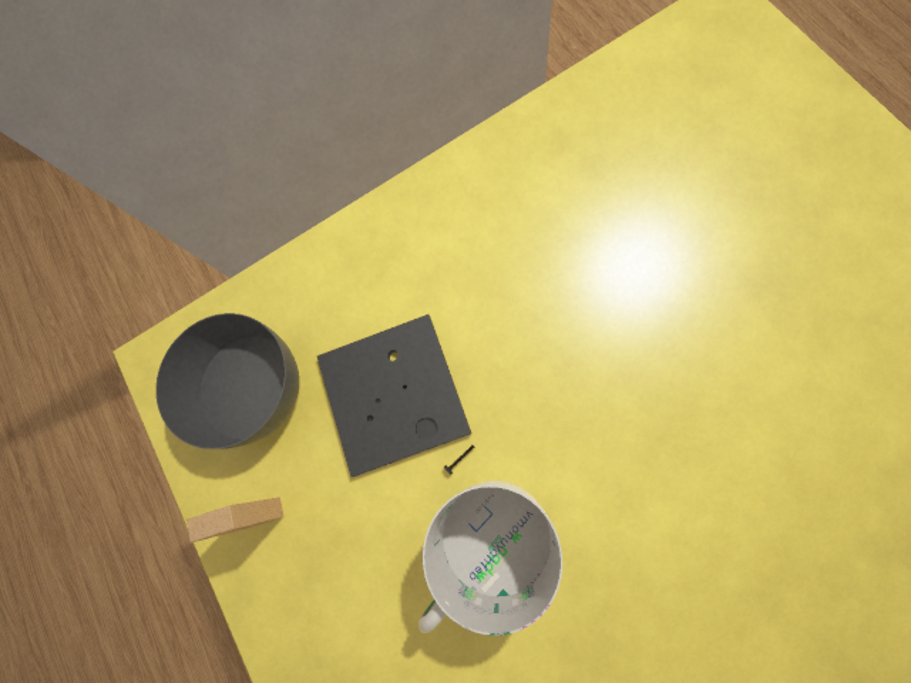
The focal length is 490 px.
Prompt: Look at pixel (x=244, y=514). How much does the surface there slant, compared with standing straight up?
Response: 0°

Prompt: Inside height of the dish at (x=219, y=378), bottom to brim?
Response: 48 mm

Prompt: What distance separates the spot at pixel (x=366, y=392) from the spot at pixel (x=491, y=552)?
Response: 176 mm

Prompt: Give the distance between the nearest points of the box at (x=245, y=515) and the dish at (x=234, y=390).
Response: 48 mm

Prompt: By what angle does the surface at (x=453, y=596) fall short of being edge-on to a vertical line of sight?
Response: 0°

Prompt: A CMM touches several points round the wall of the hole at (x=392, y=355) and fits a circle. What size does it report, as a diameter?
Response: 10 mm

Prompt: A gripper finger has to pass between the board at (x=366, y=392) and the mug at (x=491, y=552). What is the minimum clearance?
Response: 42 mm

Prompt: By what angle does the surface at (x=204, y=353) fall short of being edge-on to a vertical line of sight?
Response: 17°

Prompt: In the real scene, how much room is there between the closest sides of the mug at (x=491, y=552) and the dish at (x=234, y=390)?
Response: 162 mm

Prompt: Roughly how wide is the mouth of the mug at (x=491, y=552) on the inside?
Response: 91 mm

